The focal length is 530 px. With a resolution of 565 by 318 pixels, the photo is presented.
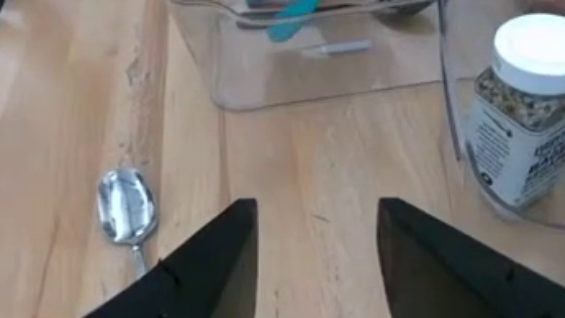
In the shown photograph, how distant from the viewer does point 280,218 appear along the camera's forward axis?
0.336 m

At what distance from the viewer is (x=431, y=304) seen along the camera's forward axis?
8.1 cm

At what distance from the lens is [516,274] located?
0.073 m

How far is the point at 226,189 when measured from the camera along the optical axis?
0.355m

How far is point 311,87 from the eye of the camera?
38.4 centimetres

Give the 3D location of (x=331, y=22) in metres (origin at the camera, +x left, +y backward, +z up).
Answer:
(-0.030, -0.327, 0.085)

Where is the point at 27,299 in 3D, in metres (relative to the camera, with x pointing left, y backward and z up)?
(0.156, -0.321, -0.085)

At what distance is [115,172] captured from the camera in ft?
1.137

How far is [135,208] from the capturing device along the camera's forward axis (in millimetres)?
335

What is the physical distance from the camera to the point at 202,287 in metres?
0.068

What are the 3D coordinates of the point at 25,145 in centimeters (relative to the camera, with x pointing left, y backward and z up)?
(20.0, -40.4, 1.1)

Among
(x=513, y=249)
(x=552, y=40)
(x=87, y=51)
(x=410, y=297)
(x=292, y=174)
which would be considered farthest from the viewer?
(x=87, y=51)

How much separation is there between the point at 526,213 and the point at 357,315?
0.383ft

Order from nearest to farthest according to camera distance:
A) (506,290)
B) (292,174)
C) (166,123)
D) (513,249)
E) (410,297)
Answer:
(506,290) < (410,297) < (513,249) < (292,174) < (166,123)

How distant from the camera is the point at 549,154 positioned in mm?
275

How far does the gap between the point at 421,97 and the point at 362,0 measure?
0.126 metres

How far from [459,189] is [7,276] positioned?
0.946 ft

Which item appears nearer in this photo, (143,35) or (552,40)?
(552,40)

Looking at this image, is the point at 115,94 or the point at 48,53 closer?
the point at 115,94

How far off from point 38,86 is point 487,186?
0.364 metres

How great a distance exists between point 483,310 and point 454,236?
0.022 meters

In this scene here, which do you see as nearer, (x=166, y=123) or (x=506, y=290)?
(x=506, y=290)

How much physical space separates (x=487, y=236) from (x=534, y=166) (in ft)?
0.182
